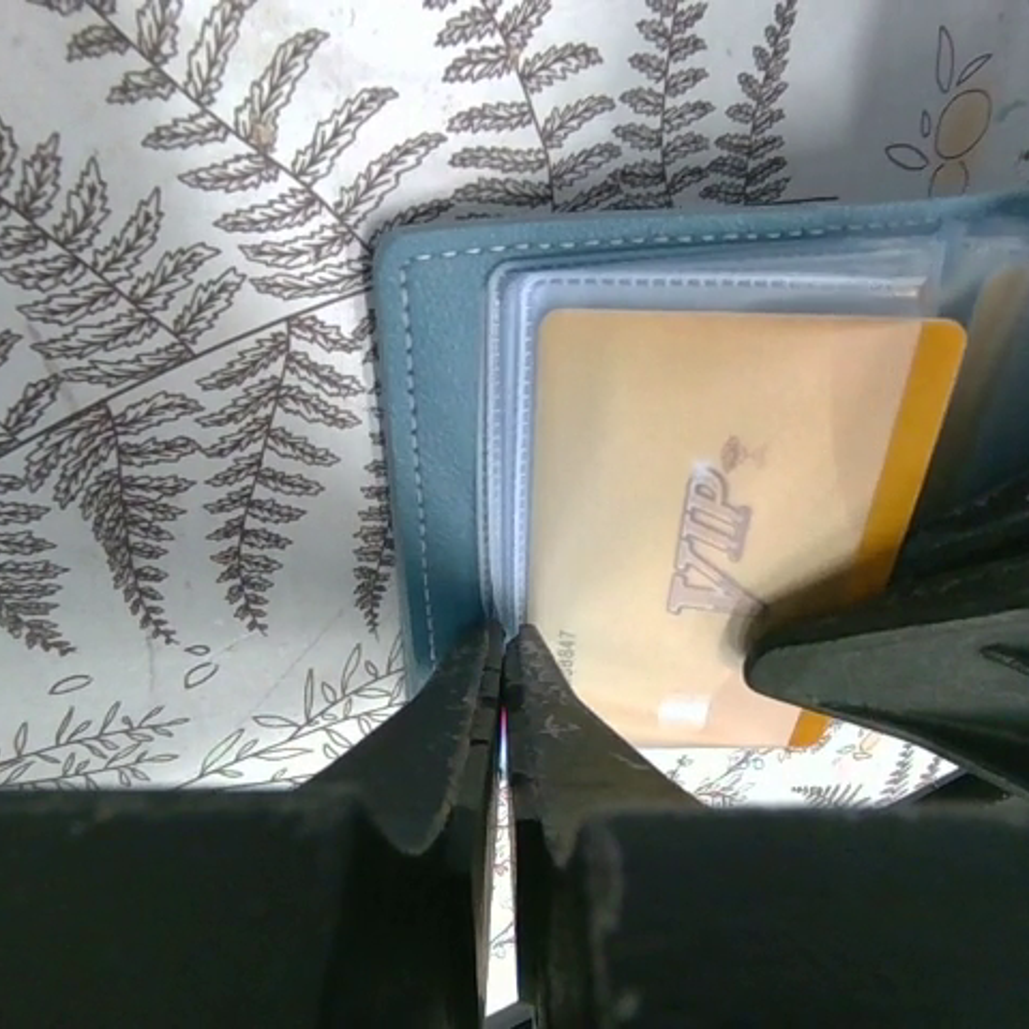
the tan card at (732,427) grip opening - 57 mm
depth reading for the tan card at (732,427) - 130 mm
